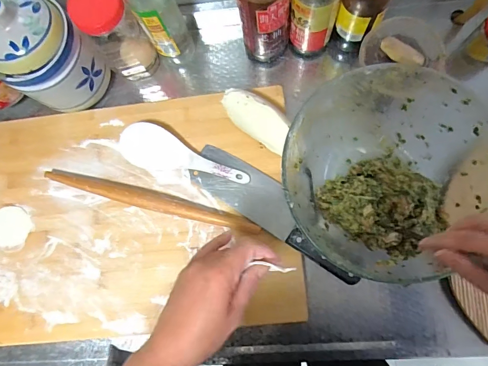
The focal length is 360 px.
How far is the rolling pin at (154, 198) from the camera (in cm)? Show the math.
Edges: (45, 173), (258, 227)
True span across the view ≈ 33.4 cm
Apparent span = sqrt((258 - 45)^2 + (227 - 173)^2) = 220 px
Depth = focal length * true span / apparent span = 360 * 33.4 / 220 = 54.7 cm
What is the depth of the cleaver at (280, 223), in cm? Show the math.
Edges: (189, 169), (360, 280)
True span across the view ≈ 29.6 cm
Apparent span = sqrt((360 - 189)^2 + (280 - 169)^2) = 204 px
Depth = focal length * true span / apparent span = 360 * 29.6 / 204 = 52.2 cm
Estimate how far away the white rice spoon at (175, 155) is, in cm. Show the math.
Edges: (128, 125), (245, 183)
True span across the view ≈ 19.9 cm
Apparent span = sqrt((245 - 128)^2 + (183 - 125)^2) = 131 px
Depth = focal length * true span / apparent span = 360 * 19.9 / 131 = 54.7 cm
